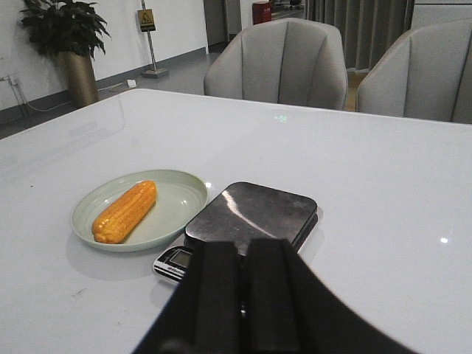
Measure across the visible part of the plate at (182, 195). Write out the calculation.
Real size ≈ 19.1 cm
Opposite edges: (73, 227), (206, 194)
Size in the image = √((206 − 73)² + (227 − 194)²) = 137 px
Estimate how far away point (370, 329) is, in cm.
7.2
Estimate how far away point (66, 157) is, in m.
0.77
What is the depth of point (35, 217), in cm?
57.4
